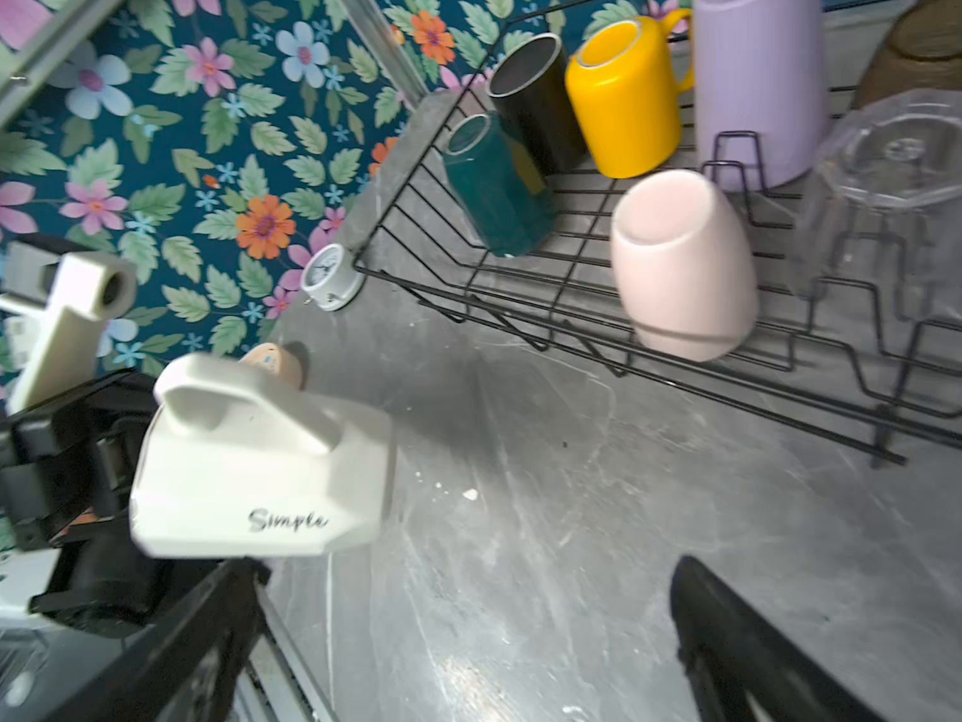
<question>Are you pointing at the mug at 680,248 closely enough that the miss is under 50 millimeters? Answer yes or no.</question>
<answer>no</answer>
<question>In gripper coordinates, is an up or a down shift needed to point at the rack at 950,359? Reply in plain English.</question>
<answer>In the tool frame, the vertical direction toward the rack at 950,359 is down.</answer>
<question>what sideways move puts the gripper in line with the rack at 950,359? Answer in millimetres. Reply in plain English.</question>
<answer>The left/right gap between the gripper fingers and the rack at 950,359 measures 284 millimeters to the right.</answer>
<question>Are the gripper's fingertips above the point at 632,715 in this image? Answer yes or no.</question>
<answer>Yes.</answer>
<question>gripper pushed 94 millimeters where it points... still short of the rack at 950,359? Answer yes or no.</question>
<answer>yes</answer>
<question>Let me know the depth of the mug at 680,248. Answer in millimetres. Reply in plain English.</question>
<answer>In this image, the depth of the mug at 680,248 is roughly 224 millimeters.</answer>
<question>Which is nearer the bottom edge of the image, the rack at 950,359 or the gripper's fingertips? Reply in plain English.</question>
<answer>The gripper's fingertips are closer to the bottom edge than the rack at 950,359.</answer>
